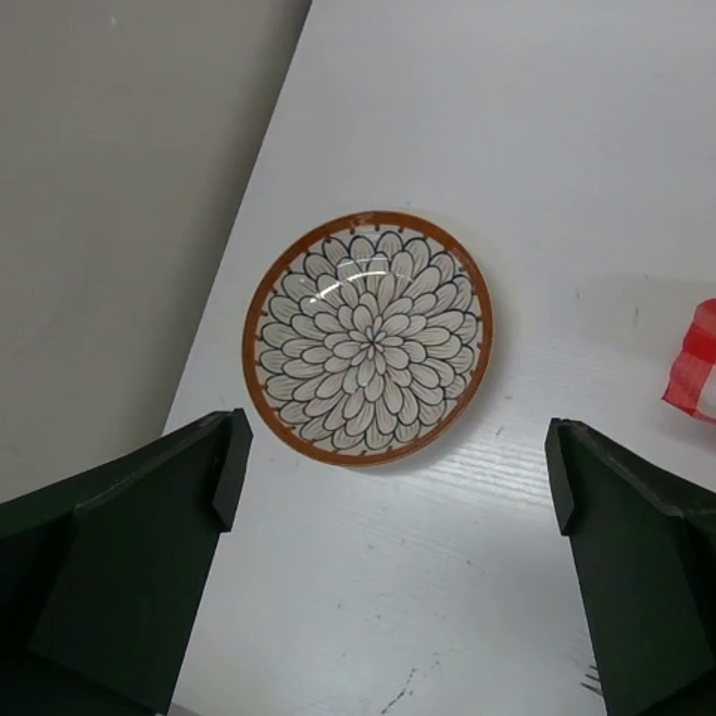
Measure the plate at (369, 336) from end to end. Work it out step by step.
Real size ≈ 20.2 cm
Endpoints: (367, 214), (367, 463)
Size in the image = 463 − 214 = 249 px
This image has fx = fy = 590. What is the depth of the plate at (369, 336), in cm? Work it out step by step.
Distance = focal length × real size / size in the image = 590 × 20.2 / 249 = 47.9 cm
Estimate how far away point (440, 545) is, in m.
0.434
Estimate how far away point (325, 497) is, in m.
0.466
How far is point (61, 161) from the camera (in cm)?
40.7
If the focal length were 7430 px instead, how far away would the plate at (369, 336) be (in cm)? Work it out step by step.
Distance = focal length × real size / size in the image = 7430 × 20.2 / 249 = 602.8 cm
